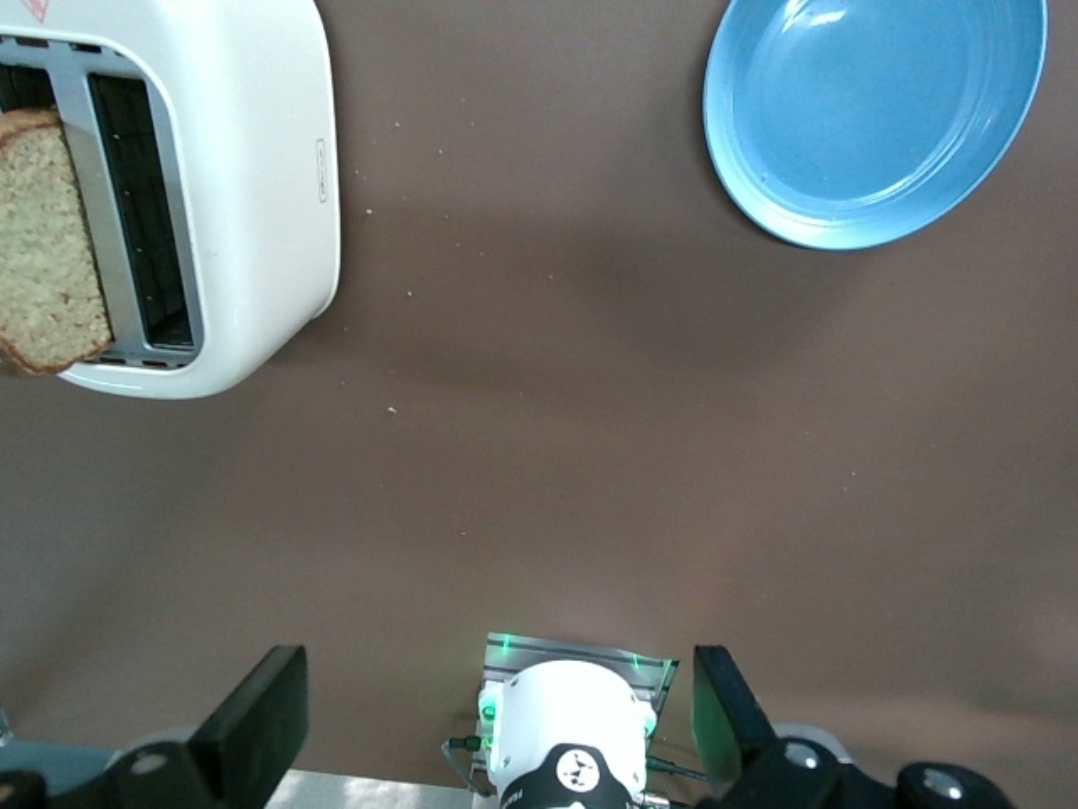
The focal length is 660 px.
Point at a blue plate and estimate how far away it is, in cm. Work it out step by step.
Location: (859, 117)
Opposite edges: (704, 124), (1019, 124)
Size in the image = 1019 - 704 = 315 px
Physical size ≈ 19.3 cm
Depth = focal length * physical size / size in the image = 660 * 19.3 / 315 = 40.4 cm
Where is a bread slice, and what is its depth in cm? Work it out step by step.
Location: (54, 319)
Opposite edges: (56, 113), (56, 371)
Size in the image = 371 - 113 = 258 px
Physical size ≈ 11.6 cm
Depth = focal length * physical size / size in the image = 660 * 11.6 / 258 = 29.7 cm
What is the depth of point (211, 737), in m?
0.11
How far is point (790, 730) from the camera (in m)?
0.70
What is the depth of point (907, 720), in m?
0.69
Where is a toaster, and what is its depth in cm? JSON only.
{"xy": [192, 105], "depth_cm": 28.3}
